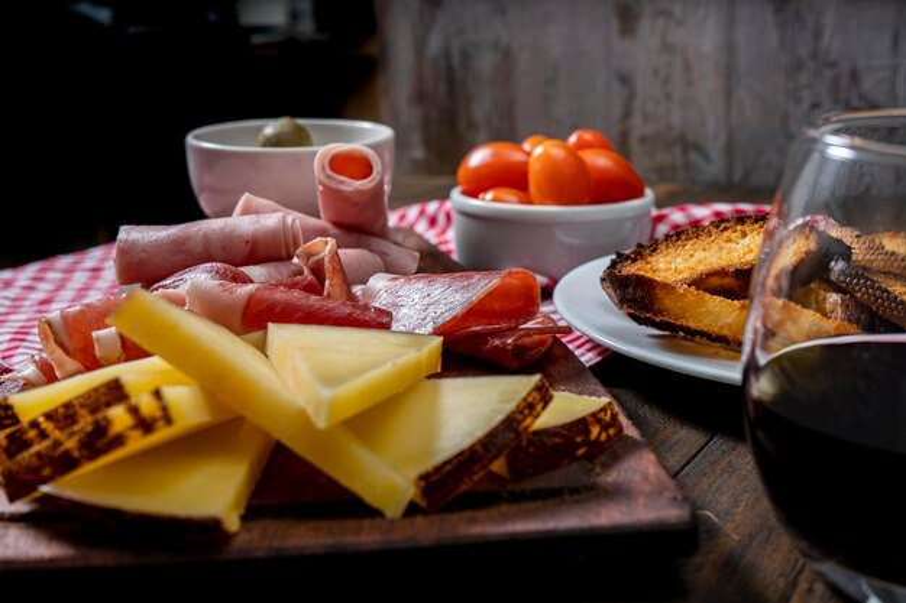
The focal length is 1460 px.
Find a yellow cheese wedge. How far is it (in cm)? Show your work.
Position in the image: (259, 396)
Endpoints: (126, 298), (407, 503)
Apparent span = sqrt((407 - 126)**2 + (503 - 298)**2) = 348 px
Real span ~ 10.9 cm
Depth = focal length * real span / apparent span = 1460 * 10.9 / 348 = 45.7 cm
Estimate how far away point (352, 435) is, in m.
0.451
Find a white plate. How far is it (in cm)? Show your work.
Position in the image: (634, 336)
Endpoints: (556, 287), (738, 383)
Apparent span = sqrt((738 - 556)**2 + (383 - 287)**2) = 206 px
Real span ~ 8.3 cm
Depth = focal length * real span / apparent span = 1460 * 8.3 / 206 = 58.8 cm
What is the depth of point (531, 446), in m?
0.465
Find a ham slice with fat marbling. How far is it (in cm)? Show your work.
Position in the image: (471, 311)
Endpoints: (358, 288), (569, 331)
Apparent span = sqrt((569 - 358)**2 + (331 - 288)**2) = 215 px
Real span ~ 8.5 cm
Depth = focal length * real span / apparent span = 1460 * 8.5 / 215 = 57.7 cm
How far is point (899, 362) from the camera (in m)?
0.423
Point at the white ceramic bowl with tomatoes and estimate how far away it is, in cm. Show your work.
Position in the image: (547, 204)
Endpoints: (453, 211), (653, 195)
Apparent span = sqrt((653 - 453)**2 + (211 - 195)**2) = 201 px
Real span ~ 10.5 cm
Depth = focal length * real span / apparent span = 1460 * 10.5 / 201 = 76.3 cm
